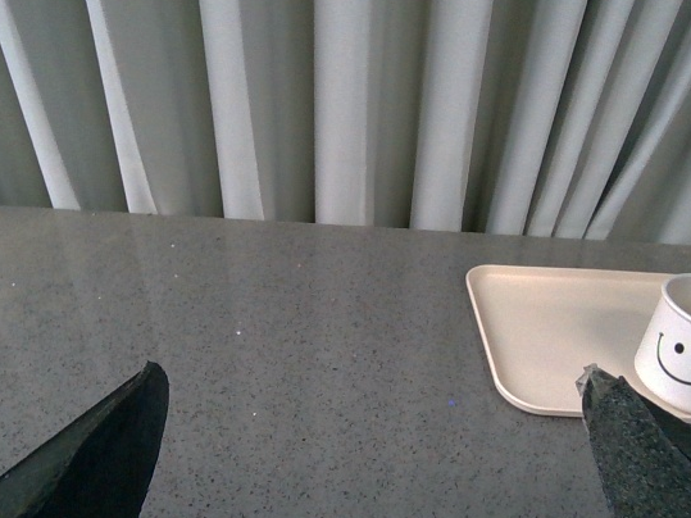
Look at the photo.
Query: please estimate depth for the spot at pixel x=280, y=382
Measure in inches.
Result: 16.9 in, roughly.
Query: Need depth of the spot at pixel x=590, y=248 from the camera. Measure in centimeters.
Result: It's 66.7 cm away.
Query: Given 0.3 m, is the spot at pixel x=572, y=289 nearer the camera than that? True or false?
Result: False
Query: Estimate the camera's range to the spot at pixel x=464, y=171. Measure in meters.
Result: It's roughly 0.654 m from the lens.
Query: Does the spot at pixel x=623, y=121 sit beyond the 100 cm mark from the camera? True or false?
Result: False
